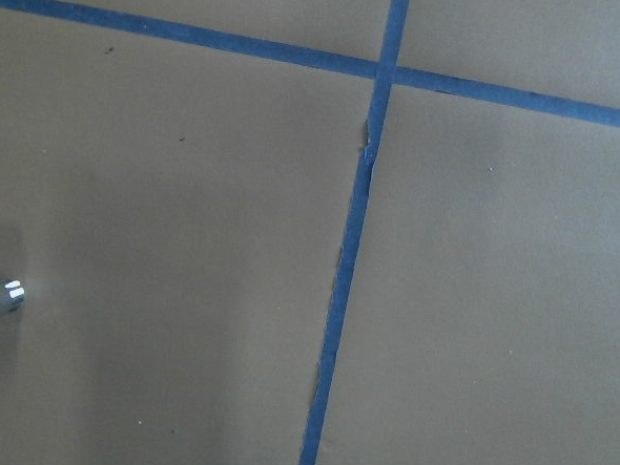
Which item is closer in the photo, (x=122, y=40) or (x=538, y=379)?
(x=122, y=40)

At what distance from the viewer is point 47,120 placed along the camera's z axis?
28.2 centimetres

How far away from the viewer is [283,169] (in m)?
0.288

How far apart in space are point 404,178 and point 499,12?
111 mm

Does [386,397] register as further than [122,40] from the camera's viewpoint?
Yes

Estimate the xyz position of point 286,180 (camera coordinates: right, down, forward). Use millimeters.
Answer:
(-14, -31, 289)

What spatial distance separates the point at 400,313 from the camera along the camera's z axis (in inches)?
11.72

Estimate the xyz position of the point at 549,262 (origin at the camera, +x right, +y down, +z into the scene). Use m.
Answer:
(0.146, 0.019, 0.297)

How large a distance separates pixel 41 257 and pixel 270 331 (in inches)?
5.66

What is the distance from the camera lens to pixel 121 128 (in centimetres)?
28.4

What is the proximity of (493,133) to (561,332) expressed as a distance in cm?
13.0

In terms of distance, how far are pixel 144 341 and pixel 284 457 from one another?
11.3 cm

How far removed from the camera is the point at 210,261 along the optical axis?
292mm

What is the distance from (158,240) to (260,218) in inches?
2.45

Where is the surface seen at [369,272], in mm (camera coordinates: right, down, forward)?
(36, 24, 295)

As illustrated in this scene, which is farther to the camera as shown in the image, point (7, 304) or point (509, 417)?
point (509, 417)

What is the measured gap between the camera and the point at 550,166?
29.2 cm

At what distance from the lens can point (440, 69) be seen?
0.937 ft

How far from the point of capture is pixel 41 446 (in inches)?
11.76

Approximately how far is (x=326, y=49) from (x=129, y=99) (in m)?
0.118

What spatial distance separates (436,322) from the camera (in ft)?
0.980
